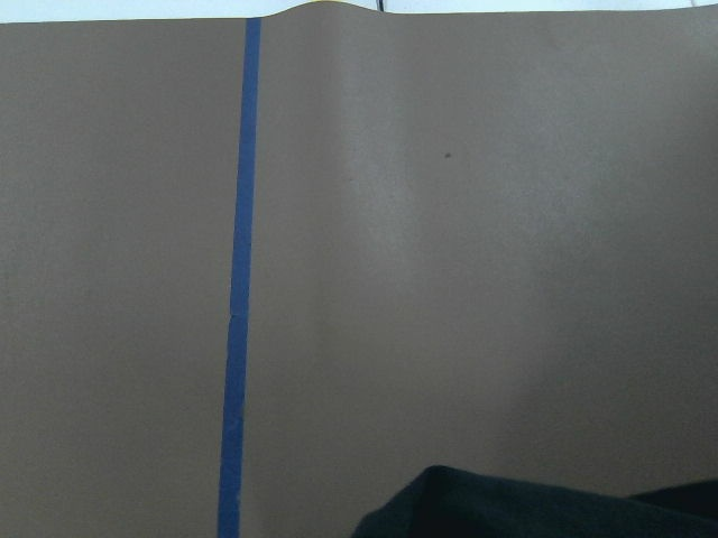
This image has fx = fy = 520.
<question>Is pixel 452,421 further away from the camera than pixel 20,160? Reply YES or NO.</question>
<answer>NO.</answer>
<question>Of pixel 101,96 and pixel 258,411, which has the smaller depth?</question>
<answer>Pixel 258,411.</answer>
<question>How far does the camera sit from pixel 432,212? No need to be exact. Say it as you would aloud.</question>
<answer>Thirty centimetres.</answer>
